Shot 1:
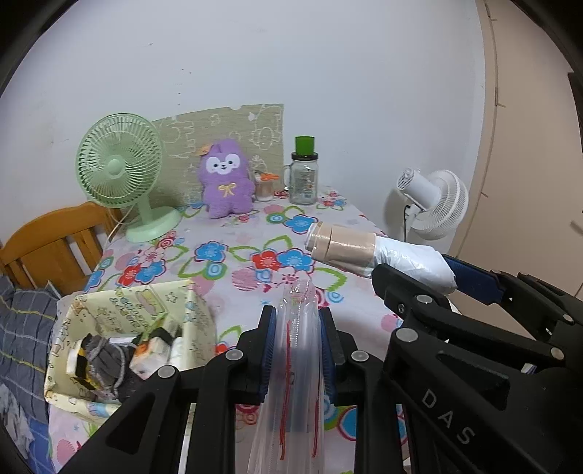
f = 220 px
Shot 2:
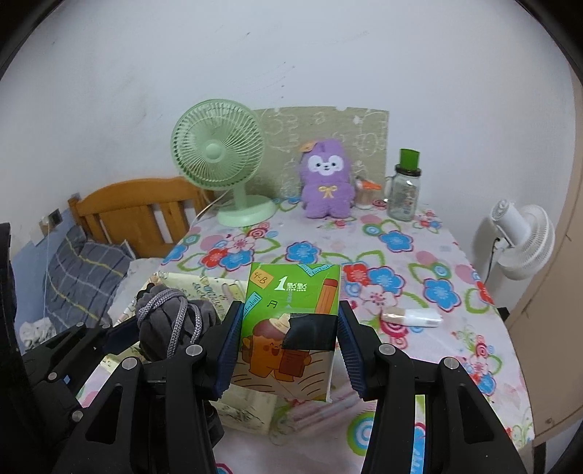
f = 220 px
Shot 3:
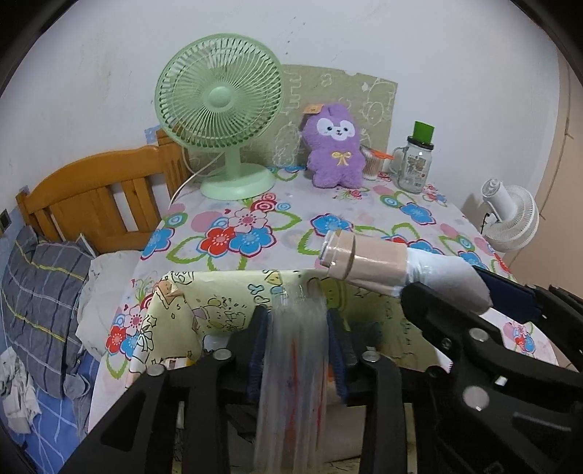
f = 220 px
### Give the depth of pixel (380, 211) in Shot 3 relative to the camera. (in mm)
432

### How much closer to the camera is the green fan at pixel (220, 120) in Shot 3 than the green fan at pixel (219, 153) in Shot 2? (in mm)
125

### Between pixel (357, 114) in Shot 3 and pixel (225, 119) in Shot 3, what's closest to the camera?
pixel (225, 119) in Shot 3

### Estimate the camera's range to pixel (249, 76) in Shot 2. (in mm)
493

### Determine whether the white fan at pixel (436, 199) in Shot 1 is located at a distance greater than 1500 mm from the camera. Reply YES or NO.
NO

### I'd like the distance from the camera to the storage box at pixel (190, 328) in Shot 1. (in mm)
185

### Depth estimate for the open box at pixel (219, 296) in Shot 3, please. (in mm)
167

